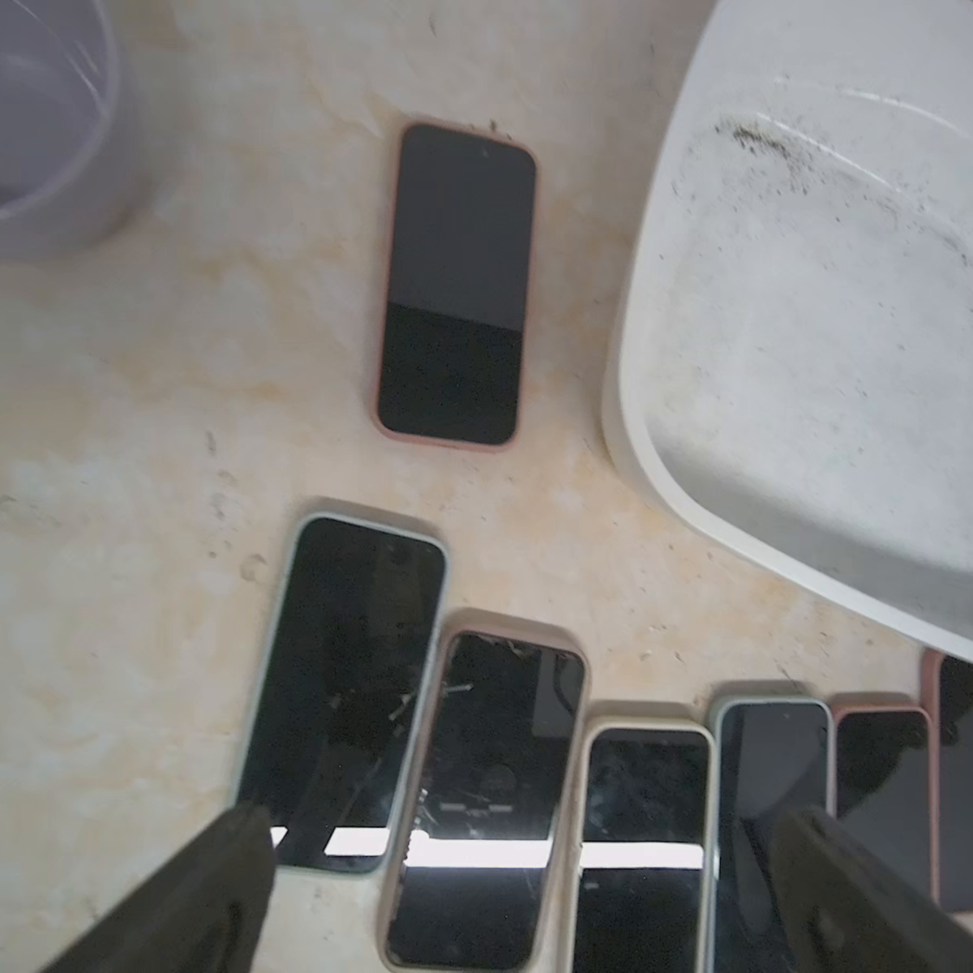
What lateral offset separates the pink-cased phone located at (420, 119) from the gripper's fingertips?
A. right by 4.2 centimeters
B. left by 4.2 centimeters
B
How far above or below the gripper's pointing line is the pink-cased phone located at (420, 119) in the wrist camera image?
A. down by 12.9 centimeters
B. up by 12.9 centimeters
B
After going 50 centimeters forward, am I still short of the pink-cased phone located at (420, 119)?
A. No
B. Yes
A
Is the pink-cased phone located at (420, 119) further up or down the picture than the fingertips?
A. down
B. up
B
